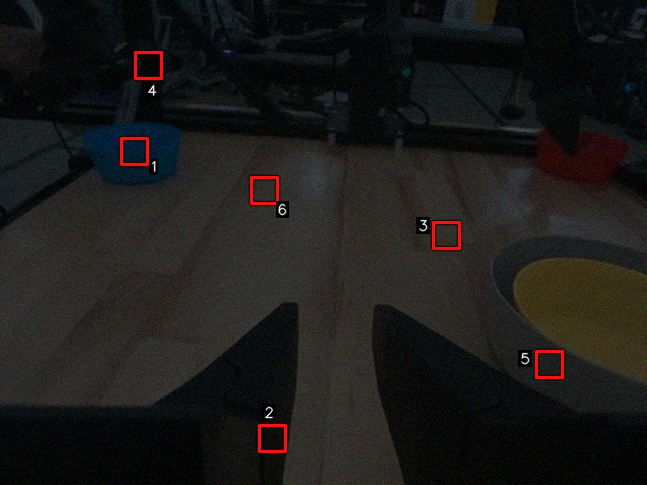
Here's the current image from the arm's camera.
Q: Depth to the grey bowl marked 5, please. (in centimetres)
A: 24.6 centimetres
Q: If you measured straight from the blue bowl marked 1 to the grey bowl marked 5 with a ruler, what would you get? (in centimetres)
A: 45.9 centimetres
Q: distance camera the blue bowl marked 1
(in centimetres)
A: 49.4 centimetres
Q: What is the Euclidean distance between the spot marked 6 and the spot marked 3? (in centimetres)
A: 21.8 centimetres
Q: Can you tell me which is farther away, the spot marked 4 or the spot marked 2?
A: the spot marked 4
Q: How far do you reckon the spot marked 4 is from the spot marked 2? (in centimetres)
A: 72.8 centimetres
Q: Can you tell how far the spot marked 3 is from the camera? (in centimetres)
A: 46.3 centimetres
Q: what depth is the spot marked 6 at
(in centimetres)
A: 52.9 centimetres
